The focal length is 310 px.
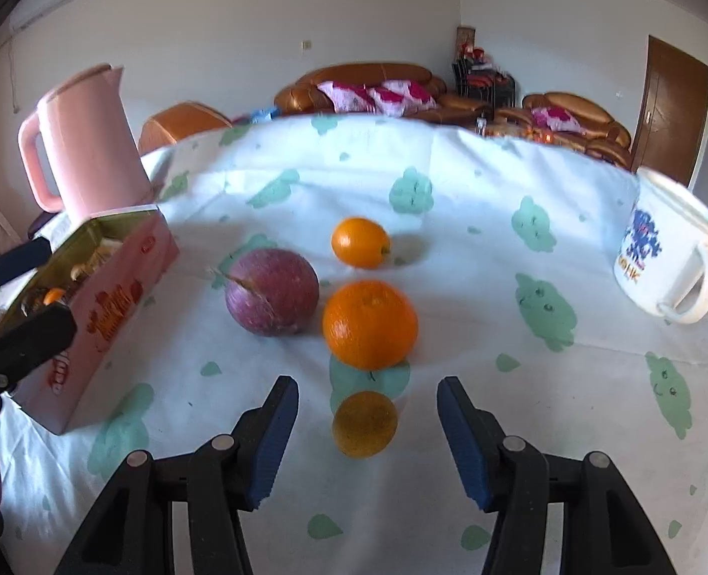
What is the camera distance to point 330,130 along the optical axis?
0.320 m

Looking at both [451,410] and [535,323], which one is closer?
[451,410]

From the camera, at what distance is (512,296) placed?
0.182m

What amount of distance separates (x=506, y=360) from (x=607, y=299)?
0.389 ft

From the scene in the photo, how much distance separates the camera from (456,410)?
0.090 meters

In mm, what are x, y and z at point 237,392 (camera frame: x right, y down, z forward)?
(-61, 54, 145)

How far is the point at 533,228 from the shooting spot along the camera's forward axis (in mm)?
246

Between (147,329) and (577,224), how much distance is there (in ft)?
1.231

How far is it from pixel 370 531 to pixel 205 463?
0.075 metres

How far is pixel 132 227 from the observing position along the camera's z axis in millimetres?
247

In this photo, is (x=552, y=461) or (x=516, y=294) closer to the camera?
(x=552, y=461)

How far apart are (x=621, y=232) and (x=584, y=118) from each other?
11.385ft

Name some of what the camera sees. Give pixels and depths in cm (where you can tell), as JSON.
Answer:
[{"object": "tablecloth", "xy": [463, 269], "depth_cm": 20.5}, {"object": "purple fruit", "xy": [272, 292], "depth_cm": 14.2}, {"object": "pink jug", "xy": [90, 149]}, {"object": "small orange", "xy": [360, 243], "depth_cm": 19.9}, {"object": "mug", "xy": [668, 254]}]

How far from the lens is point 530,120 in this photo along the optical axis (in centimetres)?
237.6

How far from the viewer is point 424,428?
0.126 meters

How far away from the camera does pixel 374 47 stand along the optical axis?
2520mm

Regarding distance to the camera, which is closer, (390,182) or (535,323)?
(535,323)

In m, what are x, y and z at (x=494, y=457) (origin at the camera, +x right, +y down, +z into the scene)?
(0.036, 0.044, 0.064)
